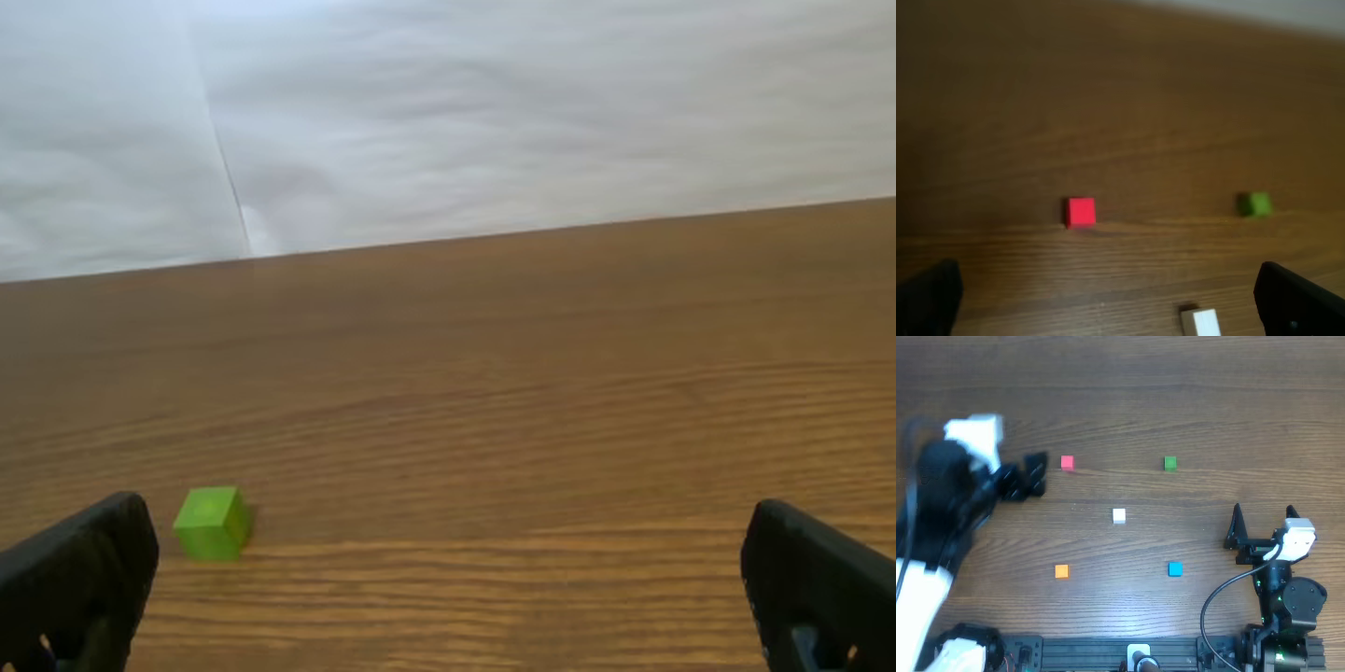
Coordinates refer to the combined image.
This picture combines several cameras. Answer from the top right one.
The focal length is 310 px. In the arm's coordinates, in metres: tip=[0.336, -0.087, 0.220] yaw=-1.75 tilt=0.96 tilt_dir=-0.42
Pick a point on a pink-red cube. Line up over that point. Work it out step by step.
Pink-red cube: pixel (1080, 212)
Where the gripper would land: (1037, 299)
Error right in the picture ~ 0.029 m
Error up in the picture ~ 0.085 m
Picture right, in the arm's axes = (cos(yaw), sin(yaw)) = (cos(-1.75), sin(-1.75)) = (-0.178, -0.984)
Picture up, in the arm's axes = (-sin(yaw), cos(yaw)) = (0.984, -0.178)
Move = error right * picture right + error up * picture up = 0.029 * (-0.178, -0.984) + 0.085 * (0.984, -0.178) = (0.078, -0.044) m
Target = tip + move = (0.336, -0.087) + (0.078, -0.044) = (0.414, -0.131) m
Distance to move = sqrt(0.078**2 + (-0.044)**2) = 0.090 m
Lined up to begin with (within 0.02 m)? 0.090 >= 0.02, so no
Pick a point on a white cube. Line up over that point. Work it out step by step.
White cube: pixel (1201, 321)
Where the gripper would land: (1037, 299)
Error right in the picture ~ 0.165 m
Error up in the picture ~ -0.013 m
Picture right, in the arm's axes = (cos(yaw), sin(yaw)) = (cos(-1.75), sin(-1.75)) = (-0.178, -0.984)
Picture up, in the arm's axes = (-sin(yaw), cos(yaw)) = (0.984, -0.178)
Move = error right * picture right + error up * picture up = 0.165 * (-0.178, -0.984) + (-0.013) * (0.984, -0.178) = (-0.042, -0.160) m
Target = tip + move = (0.336, -0.087) + (-0.042, -0.160) = (0.294, -0.247) m
Distance to move = sqrt((-0.042)**2 + (-0.160)**2) = 0.165 m
Lined up to begin with (within 0.02 m)? 0.165 >= 0.02, so no
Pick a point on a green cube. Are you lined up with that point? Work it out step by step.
Green cube: pixel (1254, 204)
Where the gripper would land: (1037, 299)
Error right in the picture ~ 0.252 m
Error up in the picture ~ 0.124 m
Picture right, in the arm's axes = (cos(yaw), sin(yaw)) = (cos(-1.75), sin(-1.75)) = (-0.178, -0.984)
Picture up, in the arm's axes = (-sin(yaw), cos(yaw)) = (0.984, -0.178)
Move = error right * picture right + error up * picture up = 0.252 * (-0.178, -0.984) + 0.124 * (0.984, -0.178) = (0.077, -0.270) m
Target = tip + move = (0.336, -0.087) + (0.077, -0.270) = (0.413, -0.357) m
Distance to move = sqrt(0.077**2 + (-0.270)**2) = 0.281 m
Lined up (within 0.02 m)? 0.281 >= 0.02, so no
